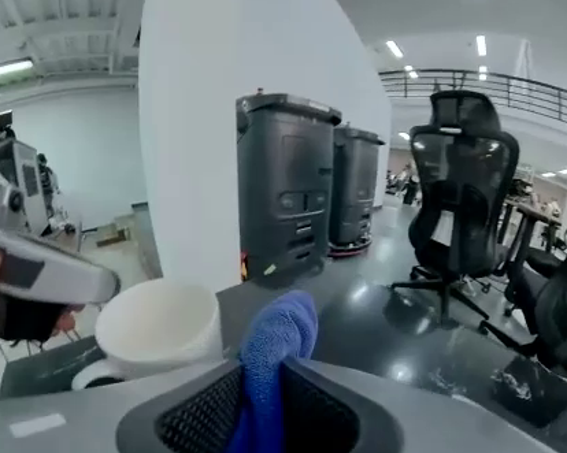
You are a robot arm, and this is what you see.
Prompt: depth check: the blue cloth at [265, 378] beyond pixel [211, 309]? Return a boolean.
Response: false

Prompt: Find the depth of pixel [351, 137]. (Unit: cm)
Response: ~143.5 cm

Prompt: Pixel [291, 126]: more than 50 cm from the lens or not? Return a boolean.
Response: true

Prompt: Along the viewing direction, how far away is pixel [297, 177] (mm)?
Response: ~990 mm

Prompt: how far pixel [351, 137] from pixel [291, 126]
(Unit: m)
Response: ~0.728 m

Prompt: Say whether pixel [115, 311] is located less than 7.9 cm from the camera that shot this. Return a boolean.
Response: false

